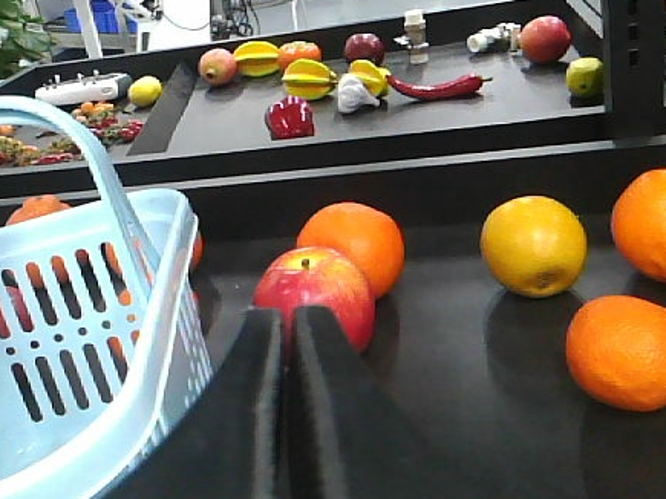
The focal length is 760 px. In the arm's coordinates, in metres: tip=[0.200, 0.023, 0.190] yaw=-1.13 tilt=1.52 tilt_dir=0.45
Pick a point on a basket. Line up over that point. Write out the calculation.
Basket: pixel (77, 464)
Spot straight below the gripper: below the image
Error right in the image ≈ -0.088 m
Error up in the image ≈ 0.109 m
Image right, in the arm's axes = (cos(yaw), sin(yaw)) = (cos(-1.13), sin(-1.13)) = (0.427, -0.904)
Image up, in the arm's axes = (-sin(yaw), cos(yaw)) = (0.904, 0.427)
Move = error right * image right + error up * image up = -0.088 * (0.427, -0.904) + 0.109 * (0.904, 0.427) = (0.061, 0.126) m
Goal = tip + move = (0.200, 0.023) + (0.061, 0.126) = (0.261, 0.149) m
Length of the move = sqrt(0.061^2 + 0.126^2) = 0.140 m
Lined up before the move (within 0.02 m)? 0.140 >= 0.02, so no
